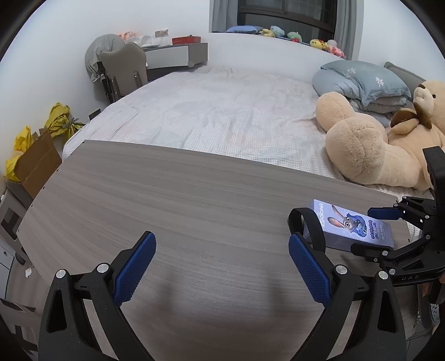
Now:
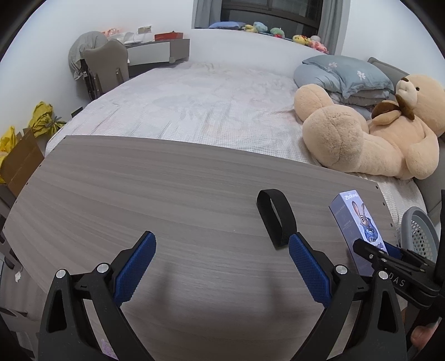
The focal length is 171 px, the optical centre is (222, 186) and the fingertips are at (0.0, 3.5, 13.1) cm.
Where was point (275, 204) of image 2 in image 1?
[307, 223]
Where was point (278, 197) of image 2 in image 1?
[310, 215]
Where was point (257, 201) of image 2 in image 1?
[288, 219]
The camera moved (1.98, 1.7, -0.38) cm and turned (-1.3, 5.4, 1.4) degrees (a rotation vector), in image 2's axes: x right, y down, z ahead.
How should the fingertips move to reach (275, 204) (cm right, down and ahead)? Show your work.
Same point in image 1: (307, 223)
Lens distortion: too large to triangulate
Depth ≈ 17.2 cm
Right of the camera ≈ 5.5 cm
Down from the camera ≈ 1.9 cm
Offset = (right, down, depth) − fingertips = (5.5, 1.9, 17.2) − (0.0, 3.5, 13.1) = (5.5, -1.6, 4.1) cm
Between the fingers? no
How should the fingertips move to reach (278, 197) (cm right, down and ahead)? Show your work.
Same point in image 1: (310, 215)
Lens distortion: too large to triangulate
Depth ≈ 17.8 cm
Right of the camera ≈ 6.1 cm
Down from the camera ≈ 1.2 cm
Offset = (right, down, depth) − fingertips = (6.1, 1.2, 17.8) − (0.0, 3.5, 13.1) = (6.1, -2.3, 4.7) cm
Between the fingers? no
